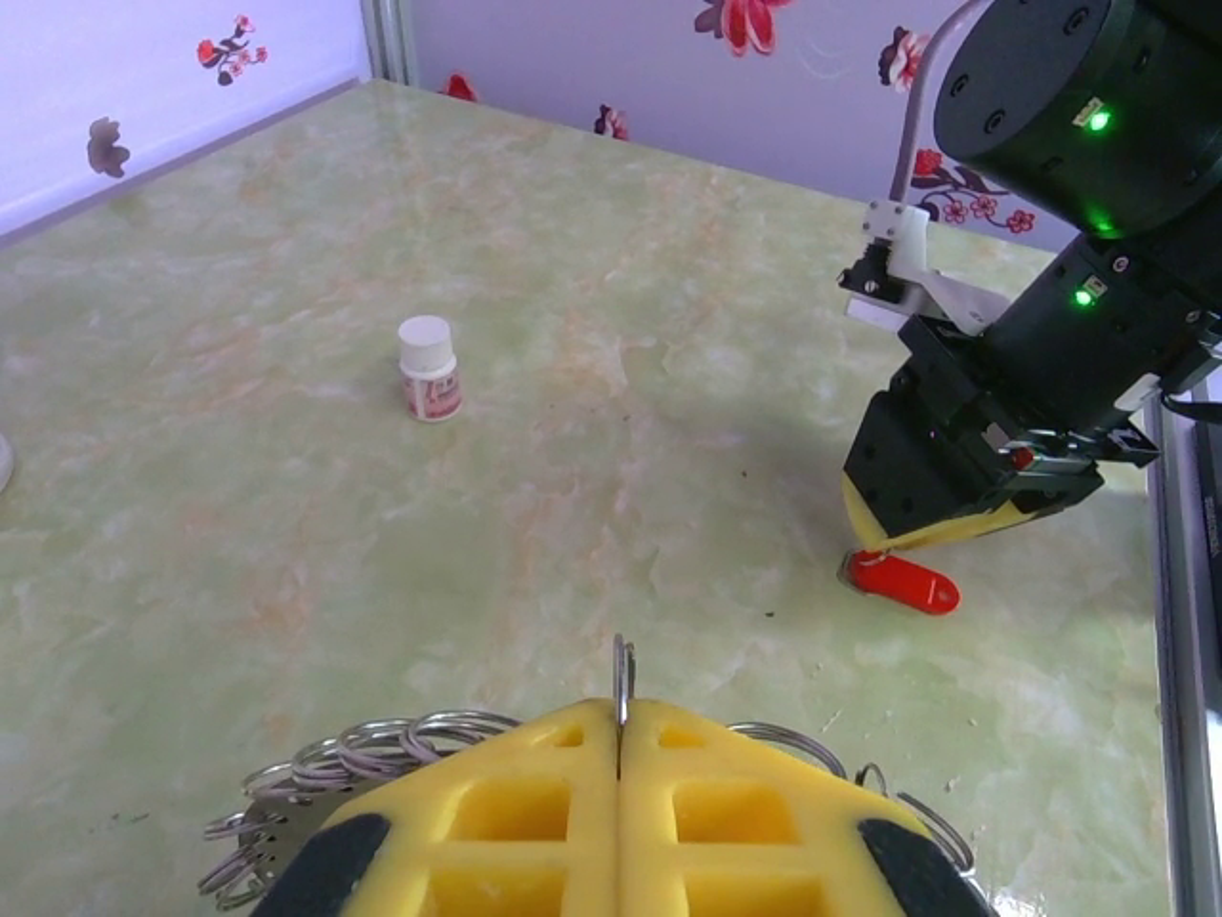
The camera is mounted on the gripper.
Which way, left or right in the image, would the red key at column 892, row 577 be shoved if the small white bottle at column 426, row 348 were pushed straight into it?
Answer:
right
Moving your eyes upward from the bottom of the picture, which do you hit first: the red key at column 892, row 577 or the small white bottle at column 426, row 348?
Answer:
the red key
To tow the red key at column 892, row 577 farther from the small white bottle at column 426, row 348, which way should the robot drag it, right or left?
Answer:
right
